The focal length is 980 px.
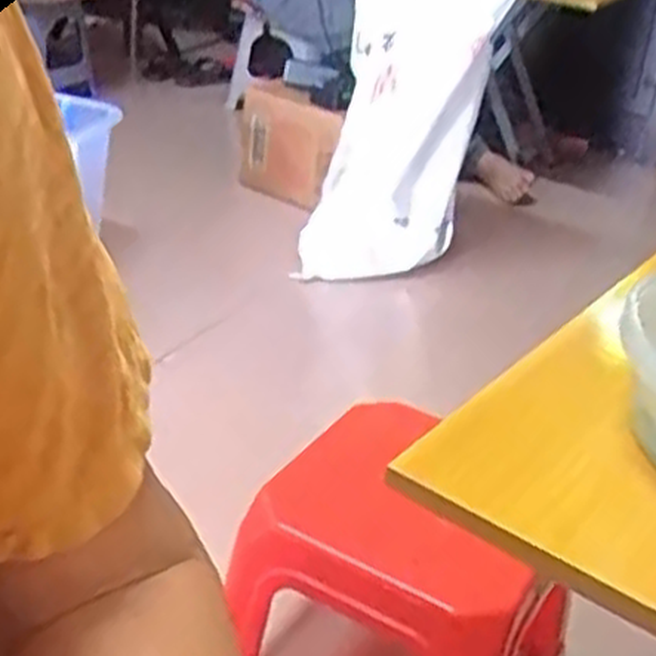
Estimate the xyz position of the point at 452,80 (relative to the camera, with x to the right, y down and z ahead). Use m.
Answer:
(0.213, -0.424, 1.662)

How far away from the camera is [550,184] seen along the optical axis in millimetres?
2058

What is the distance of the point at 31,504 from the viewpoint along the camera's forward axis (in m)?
0.266

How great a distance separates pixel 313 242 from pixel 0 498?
5.327ft

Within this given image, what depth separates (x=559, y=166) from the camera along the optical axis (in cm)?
216.0

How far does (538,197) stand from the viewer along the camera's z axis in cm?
206.6

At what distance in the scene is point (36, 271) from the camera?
0.808ft

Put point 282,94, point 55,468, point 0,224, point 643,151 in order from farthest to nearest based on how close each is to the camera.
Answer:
point 643,151, point 282,94, point 55,468, point 0,224

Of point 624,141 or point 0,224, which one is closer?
point 0,224

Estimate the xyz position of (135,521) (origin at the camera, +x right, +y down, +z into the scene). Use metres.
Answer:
(-0.059, 0.060, 0.304)

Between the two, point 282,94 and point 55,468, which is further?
point 282,94

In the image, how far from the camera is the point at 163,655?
286 mm

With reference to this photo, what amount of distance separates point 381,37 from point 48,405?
1.557m

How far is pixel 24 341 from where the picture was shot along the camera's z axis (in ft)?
0.804

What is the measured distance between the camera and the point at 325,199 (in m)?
1.903

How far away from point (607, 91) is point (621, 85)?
5.8 centimetres

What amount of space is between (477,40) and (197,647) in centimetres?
148.0

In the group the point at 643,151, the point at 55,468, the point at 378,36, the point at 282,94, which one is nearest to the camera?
the point at 55,468

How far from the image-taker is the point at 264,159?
6.782 feet

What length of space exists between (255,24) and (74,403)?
2339mm

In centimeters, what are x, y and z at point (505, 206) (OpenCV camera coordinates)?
(38.5, -26.3, 210.7)

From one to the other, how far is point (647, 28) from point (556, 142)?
1.815 feet

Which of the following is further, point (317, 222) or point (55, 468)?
point (317, 222)
